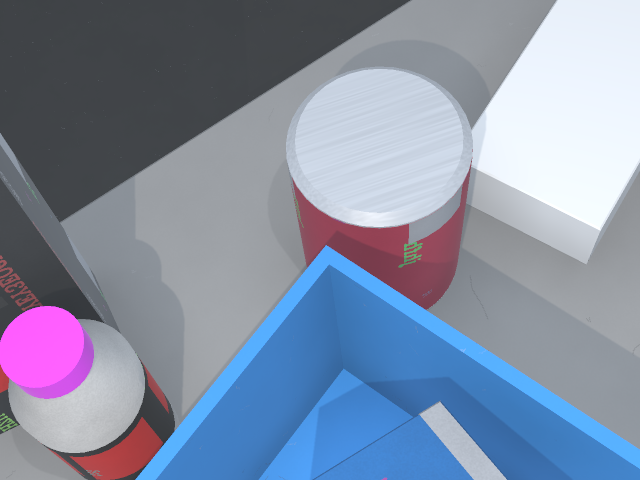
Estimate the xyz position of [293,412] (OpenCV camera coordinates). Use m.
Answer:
(-0.011, 0.074, 0.431)

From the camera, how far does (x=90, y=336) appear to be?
367 mm

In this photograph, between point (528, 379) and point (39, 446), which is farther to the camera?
point (39, 446)

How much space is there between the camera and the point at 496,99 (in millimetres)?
481

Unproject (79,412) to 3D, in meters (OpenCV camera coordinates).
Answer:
(-0.087, 0.062, 0.362)

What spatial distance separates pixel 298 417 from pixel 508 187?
5.62 inches

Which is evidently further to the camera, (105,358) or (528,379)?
(105,358)

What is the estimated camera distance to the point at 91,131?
1.358 metres

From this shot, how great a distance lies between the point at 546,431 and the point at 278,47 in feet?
3.642

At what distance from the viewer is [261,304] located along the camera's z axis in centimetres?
48.4

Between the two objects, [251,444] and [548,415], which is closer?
[548,415]

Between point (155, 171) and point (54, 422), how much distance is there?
18.8 cm

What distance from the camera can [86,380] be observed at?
35.7 centimetres

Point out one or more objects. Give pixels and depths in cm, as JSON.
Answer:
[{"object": "can", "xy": [383, 177], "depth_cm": 38.4}]

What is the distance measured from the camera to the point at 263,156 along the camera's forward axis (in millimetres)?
520

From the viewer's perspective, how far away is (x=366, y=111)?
0.398m

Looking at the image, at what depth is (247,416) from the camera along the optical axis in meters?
0.377
